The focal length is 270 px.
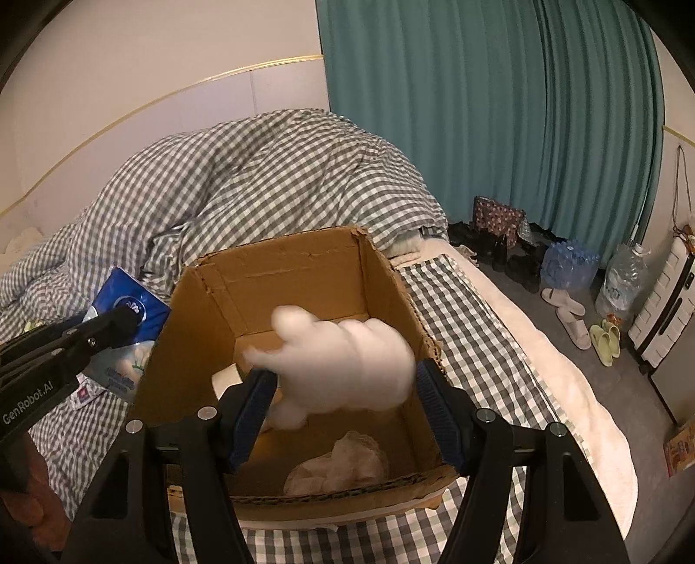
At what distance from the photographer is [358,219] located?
1.410 ft

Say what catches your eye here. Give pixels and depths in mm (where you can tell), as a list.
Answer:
- white plush toy (343, 365)
- box (282, 269): 323 mm

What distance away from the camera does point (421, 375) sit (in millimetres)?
104

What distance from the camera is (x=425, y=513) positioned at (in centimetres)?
17.7

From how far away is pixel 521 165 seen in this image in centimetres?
142.9

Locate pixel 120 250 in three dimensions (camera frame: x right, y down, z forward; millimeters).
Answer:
(-426, -76, 364)

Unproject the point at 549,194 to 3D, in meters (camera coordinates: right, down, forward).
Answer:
(1.544, -0.741, 1.525)

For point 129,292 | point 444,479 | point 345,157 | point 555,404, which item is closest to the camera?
point 444,479

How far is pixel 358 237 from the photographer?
0.982ft

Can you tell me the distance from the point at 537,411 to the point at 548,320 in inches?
45.21

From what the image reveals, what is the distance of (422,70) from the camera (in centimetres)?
100.3

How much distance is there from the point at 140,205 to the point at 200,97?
3.005 ft

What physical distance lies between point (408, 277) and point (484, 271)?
120.0 centimetres

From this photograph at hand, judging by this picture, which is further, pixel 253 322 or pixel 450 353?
pixel 253 322

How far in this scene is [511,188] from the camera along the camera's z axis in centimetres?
157.7

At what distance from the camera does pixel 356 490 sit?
9.5 cm

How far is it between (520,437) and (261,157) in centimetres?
50.6

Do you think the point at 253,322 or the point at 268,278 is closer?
the point at 268,278
